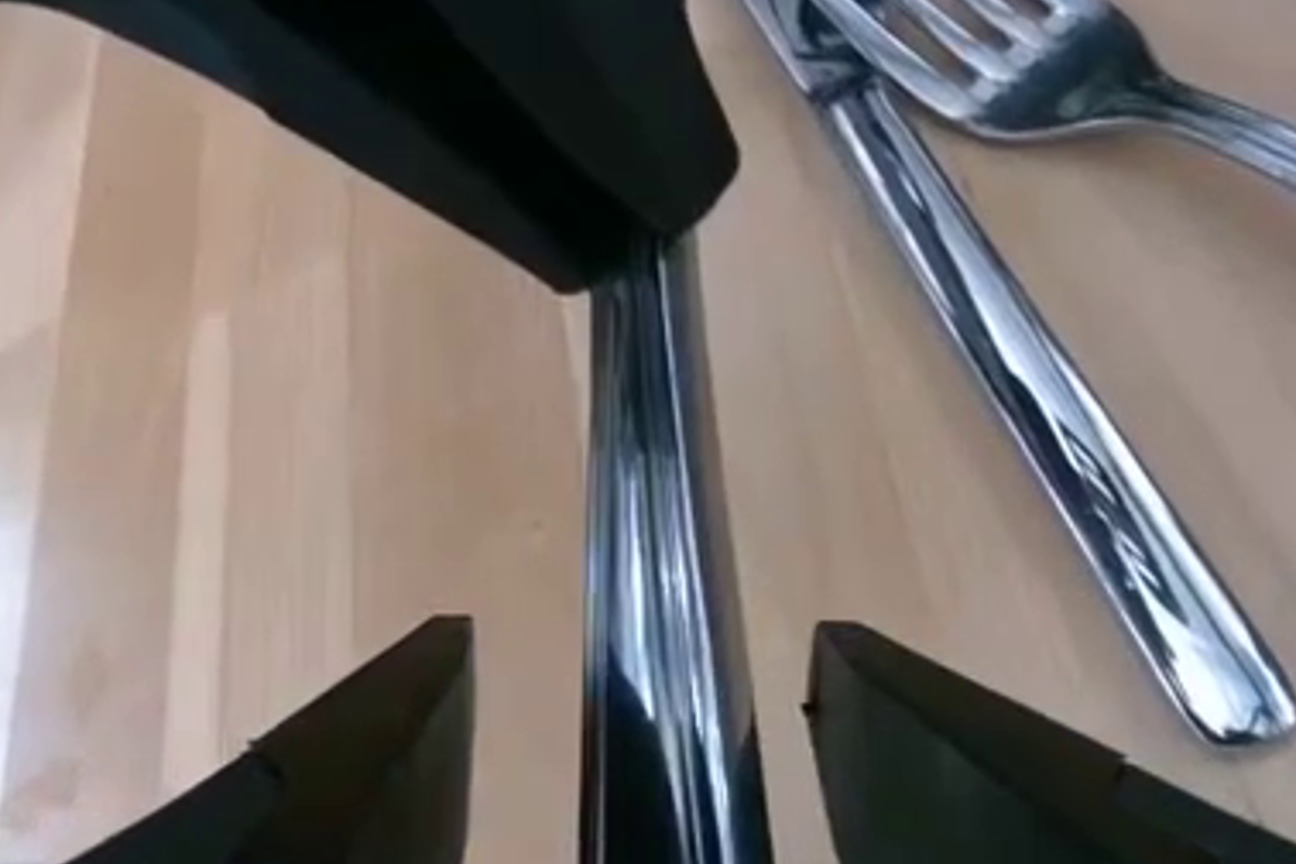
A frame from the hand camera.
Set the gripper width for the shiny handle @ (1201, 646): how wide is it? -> Roughly 1.1 cm
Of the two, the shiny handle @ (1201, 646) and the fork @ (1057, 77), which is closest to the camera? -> The shiny handle
